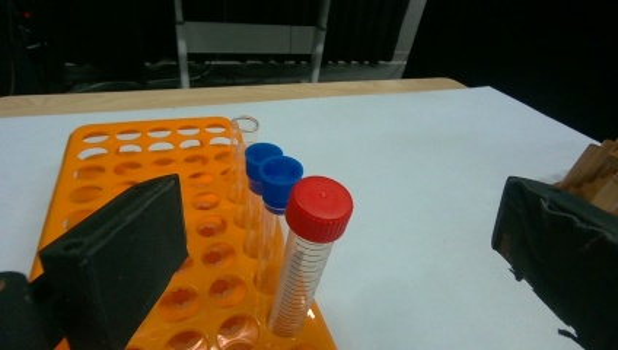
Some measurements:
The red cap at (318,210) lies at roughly 10 centimeters from the camera.
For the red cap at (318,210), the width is 2 centimeters.
